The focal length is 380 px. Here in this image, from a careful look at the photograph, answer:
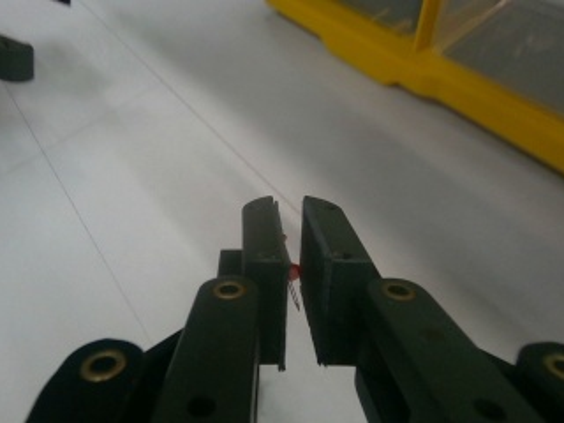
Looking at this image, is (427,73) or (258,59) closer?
(427,73)

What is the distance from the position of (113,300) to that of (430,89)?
19.6 cm

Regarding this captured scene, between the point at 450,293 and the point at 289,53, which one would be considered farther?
the point at 289,53

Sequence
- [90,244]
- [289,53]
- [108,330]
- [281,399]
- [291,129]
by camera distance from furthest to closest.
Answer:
[289,53]
[291,129]
[90,244]
[108,330]
[281,399]

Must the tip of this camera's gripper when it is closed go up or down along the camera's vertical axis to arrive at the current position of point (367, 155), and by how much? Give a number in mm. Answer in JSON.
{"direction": "up", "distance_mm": 36}

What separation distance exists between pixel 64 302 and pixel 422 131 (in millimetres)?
206

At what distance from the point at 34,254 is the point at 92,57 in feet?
0.560

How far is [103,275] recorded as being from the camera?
0.610 ft

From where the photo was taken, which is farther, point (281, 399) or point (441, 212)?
point (441, 212)

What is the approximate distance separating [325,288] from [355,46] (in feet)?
0.643

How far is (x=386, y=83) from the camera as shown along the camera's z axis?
0.232m

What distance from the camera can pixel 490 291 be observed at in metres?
0.166

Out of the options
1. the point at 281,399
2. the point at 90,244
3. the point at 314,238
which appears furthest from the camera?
the point at 90,244

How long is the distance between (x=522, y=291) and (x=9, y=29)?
0.421m

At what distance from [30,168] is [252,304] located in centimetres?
22.9

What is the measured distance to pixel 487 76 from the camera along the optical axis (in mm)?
196

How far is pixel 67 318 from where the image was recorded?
17.5 cm

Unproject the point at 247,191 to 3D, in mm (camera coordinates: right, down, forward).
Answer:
(-19, -11, 206)

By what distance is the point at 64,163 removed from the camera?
23.0 centimetres

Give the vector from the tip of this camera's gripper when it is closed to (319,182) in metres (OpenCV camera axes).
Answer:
(0.019, -0.022, 0.092)

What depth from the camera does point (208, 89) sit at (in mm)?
254

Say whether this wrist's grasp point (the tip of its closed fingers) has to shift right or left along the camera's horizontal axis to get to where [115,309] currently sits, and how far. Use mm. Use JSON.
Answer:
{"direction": "left", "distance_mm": 79}

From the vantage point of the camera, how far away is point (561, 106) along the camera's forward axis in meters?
0.178

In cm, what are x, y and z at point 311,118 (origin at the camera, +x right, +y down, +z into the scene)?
(1.7, -5.5, 22.9)

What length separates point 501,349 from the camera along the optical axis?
0.505 feet

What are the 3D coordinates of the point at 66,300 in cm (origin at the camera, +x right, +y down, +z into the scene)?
(-10.6, 4.4, 18.0)

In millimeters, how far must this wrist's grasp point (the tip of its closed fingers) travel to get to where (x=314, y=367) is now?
72
